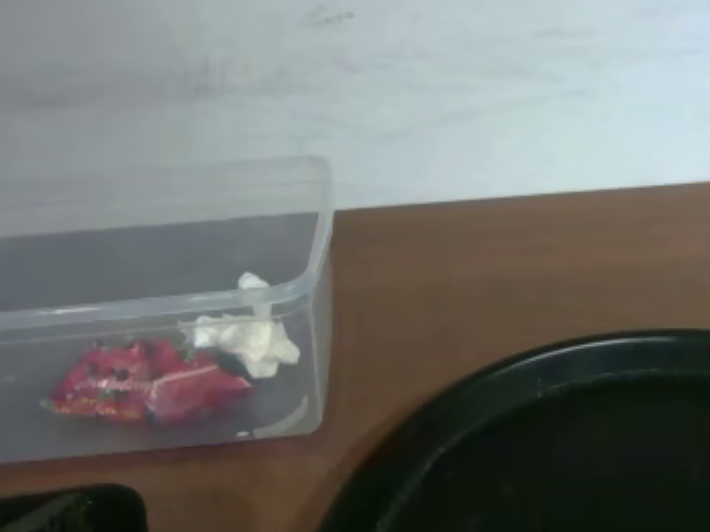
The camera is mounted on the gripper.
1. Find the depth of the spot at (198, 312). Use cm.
30.2
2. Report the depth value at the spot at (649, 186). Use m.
0.600
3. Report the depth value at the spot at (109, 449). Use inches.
14.2
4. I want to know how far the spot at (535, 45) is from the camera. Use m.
0.555
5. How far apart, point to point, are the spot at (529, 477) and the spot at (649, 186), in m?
0.393
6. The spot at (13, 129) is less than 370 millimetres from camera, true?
no
